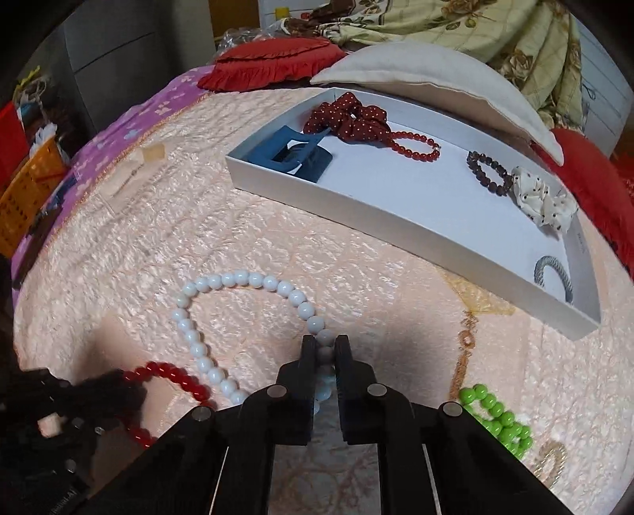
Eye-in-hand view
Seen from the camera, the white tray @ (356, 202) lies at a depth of 13.8cm.
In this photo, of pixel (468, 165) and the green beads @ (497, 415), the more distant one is pixel (468, 165).
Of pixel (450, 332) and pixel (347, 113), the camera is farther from pixel (347, 113).
